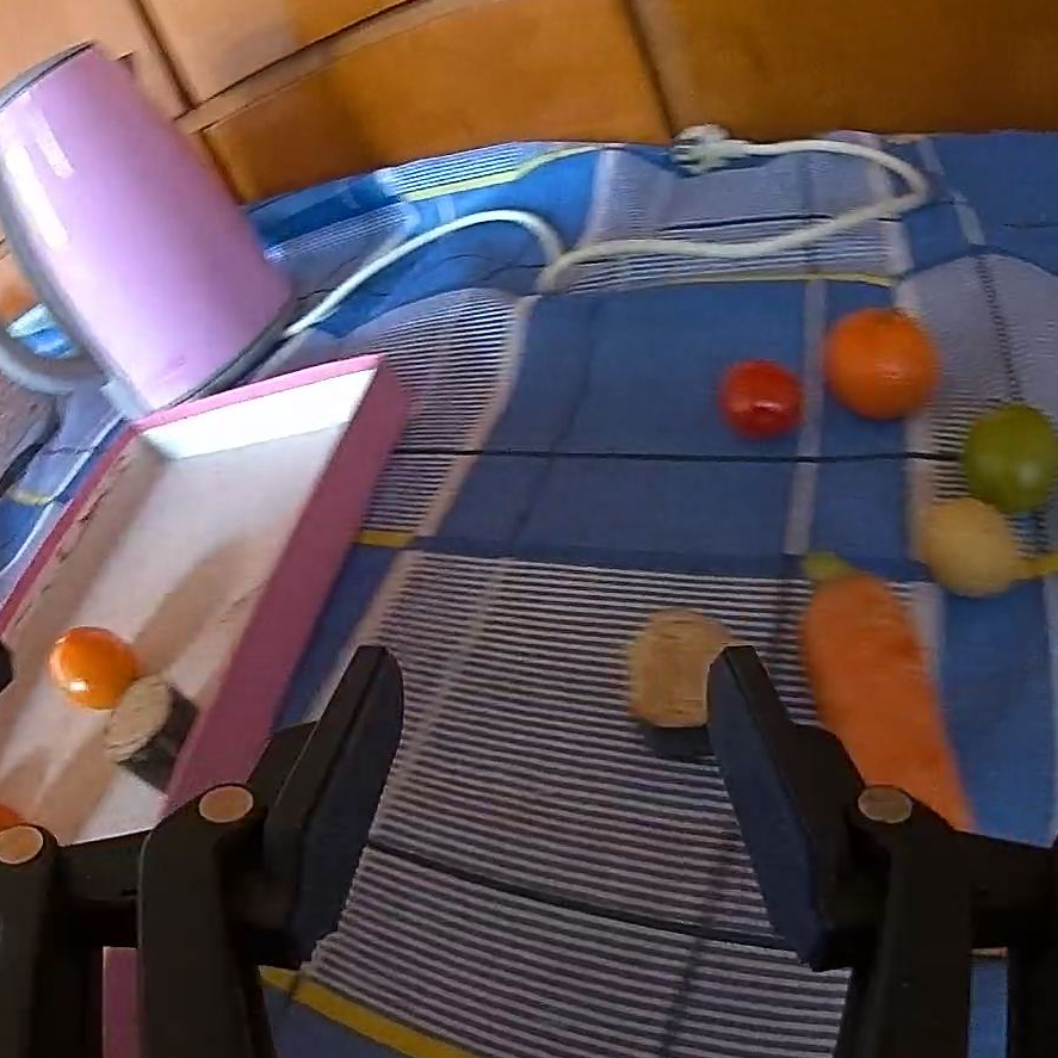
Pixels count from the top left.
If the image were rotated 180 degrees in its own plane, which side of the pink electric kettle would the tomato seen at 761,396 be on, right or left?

left

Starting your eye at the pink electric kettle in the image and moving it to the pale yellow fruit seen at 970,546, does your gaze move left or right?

right

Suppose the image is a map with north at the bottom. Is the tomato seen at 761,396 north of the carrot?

no

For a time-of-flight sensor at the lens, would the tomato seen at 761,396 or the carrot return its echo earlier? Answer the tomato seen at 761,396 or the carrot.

the carrot

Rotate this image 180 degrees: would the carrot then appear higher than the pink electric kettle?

yes

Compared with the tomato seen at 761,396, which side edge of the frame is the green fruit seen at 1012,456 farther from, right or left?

left

